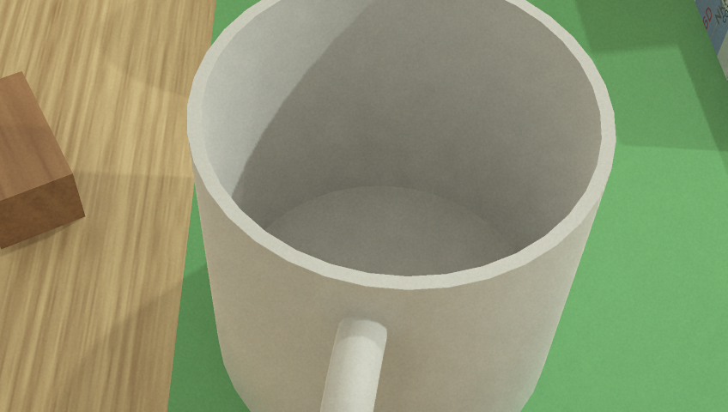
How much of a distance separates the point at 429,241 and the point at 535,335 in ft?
0.238

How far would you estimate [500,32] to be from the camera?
0.262 meters

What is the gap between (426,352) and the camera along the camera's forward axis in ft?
0.739

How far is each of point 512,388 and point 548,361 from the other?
0.036m

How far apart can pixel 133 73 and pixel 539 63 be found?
0.151 meters

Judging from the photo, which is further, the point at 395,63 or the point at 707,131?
the point at 707,131

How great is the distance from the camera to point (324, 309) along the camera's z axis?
0.216 meters

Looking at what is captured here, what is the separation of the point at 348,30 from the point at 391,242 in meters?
0.069

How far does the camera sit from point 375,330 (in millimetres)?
213

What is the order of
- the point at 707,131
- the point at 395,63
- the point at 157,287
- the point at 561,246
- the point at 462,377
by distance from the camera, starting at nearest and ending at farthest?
the point at 561,246 → the point at 462,377 → the point at 395,63 → the point at 157,287 → the point at 707,131

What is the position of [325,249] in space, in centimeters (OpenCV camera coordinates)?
(-1.1, 1.2, 30.9)

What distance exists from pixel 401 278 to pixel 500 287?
0.021m

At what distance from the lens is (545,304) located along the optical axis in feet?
0.769

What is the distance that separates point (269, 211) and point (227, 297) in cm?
6.6

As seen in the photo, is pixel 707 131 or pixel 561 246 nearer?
pixel 561 246

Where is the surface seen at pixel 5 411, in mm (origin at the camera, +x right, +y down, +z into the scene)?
(-93, 53, 281)

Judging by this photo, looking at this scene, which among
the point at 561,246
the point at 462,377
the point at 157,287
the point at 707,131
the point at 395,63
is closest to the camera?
the point at 561,246

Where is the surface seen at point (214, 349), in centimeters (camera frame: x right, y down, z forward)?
(-4.0, 3.9, 29.3)

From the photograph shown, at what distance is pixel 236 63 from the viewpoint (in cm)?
25.1

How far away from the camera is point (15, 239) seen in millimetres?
311

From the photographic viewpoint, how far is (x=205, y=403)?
0.284m

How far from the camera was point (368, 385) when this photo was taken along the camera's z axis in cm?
20.6

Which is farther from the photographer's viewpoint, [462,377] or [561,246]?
[462,377]
